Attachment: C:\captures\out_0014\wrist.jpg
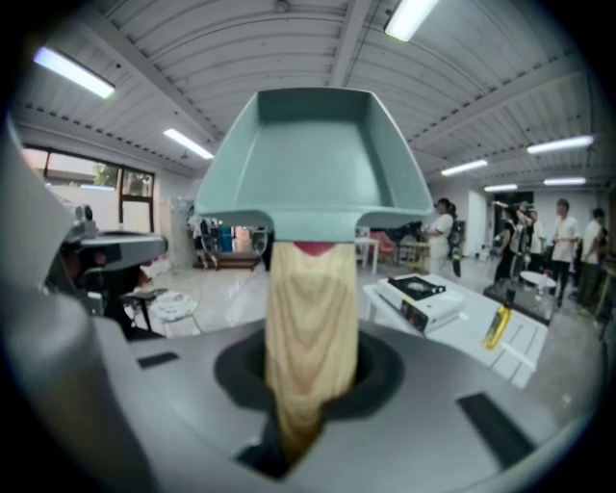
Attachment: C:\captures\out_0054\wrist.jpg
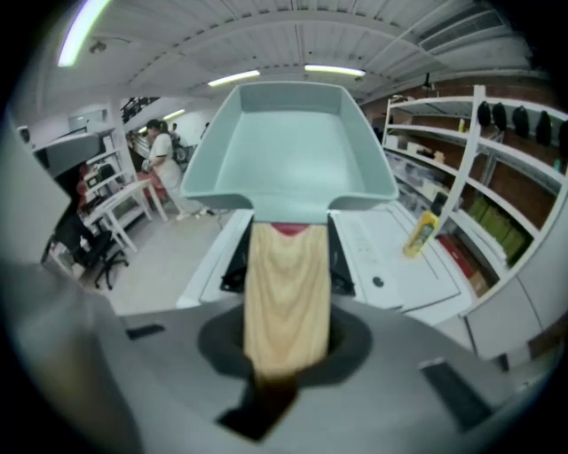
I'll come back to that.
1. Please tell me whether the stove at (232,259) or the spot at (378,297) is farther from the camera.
stove at (232,259)
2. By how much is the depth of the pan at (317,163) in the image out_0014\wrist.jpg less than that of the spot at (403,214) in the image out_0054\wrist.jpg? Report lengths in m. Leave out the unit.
0.38
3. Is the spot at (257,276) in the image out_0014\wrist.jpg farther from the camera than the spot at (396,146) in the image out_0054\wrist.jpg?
yes
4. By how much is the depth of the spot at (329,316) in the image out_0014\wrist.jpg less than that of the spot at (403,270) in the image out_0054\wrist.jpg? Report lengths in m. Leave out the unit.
0.23
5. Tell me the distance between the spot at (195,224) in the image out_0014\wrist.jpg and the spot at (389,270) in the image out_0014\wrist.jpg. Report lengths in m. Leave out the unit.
5.20
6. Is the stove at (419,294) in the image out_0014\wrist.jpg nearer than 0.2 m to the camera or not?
no
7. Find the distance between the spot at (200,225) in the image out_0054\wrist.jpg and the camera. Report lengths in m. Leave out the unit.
1.76
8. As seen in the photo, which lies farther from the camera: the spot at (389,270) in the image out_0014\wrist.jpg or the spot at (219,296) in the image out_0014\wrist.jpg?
spot at (389,270) in the image out_0014\wrist.jpg
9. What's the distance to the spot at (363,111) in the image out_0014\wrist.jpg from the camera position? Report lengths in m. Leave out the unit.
0.14
